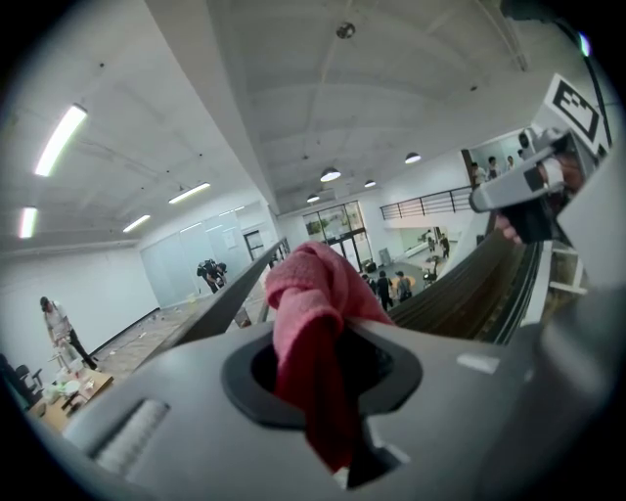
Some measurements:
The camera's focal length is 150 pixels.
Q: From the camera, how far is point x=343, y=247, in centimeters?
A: ~836.6 cm
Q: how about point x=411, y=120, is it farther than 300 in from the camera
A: nope
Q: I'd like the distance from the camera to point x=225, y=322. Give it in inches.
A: ~12.2 in
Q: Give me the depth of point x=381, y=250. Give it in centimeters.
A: ~854.5 cm
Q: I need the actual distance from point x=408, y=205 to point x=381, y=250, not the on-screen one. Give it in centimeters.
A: ~321.6 cm
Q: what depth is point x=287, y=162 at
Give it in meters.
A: ~4.602 m
